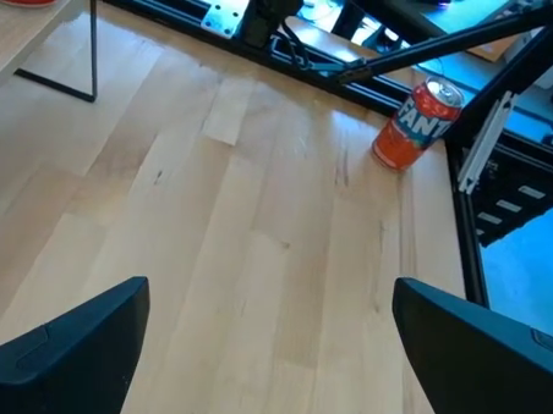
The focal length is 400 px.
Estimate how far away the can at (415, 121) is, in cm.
50.8
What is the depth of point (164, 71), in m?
0.544
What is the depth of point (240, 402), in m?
0.344
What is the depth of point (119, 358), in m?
0.087
